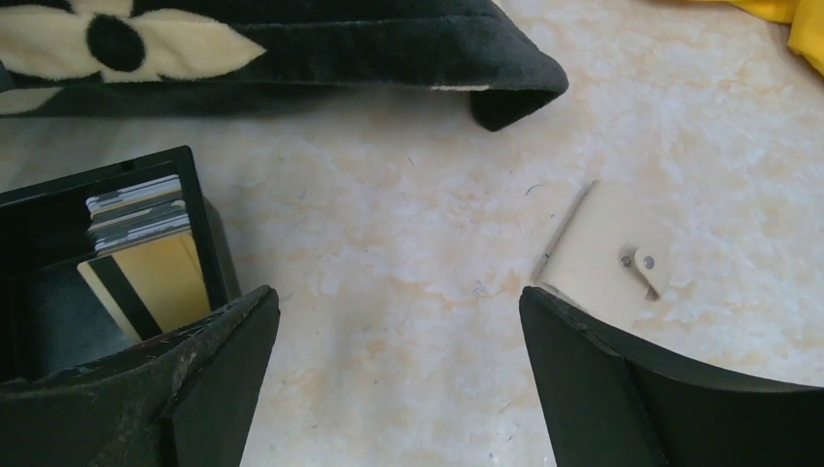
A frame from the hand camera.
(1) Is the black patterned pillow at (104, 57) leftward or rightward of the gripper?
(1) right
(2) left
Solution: (2)
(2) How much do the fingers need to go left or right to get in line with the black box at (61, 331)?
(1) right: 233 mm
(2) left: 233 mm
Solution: (2)
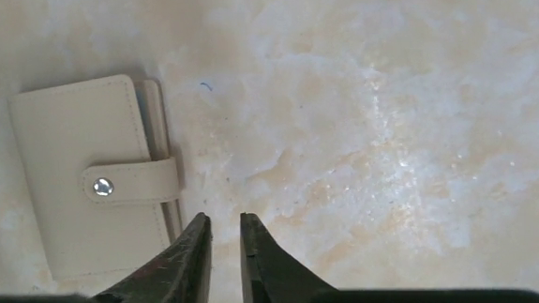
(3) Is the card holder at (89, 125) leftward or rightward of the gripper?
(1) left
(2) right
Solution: (1)
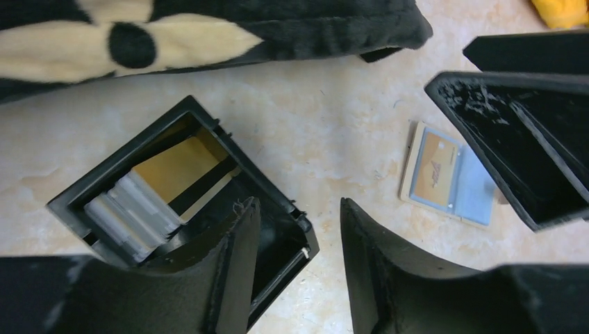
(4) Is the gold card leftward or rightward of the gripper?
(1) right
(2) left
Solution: (1)
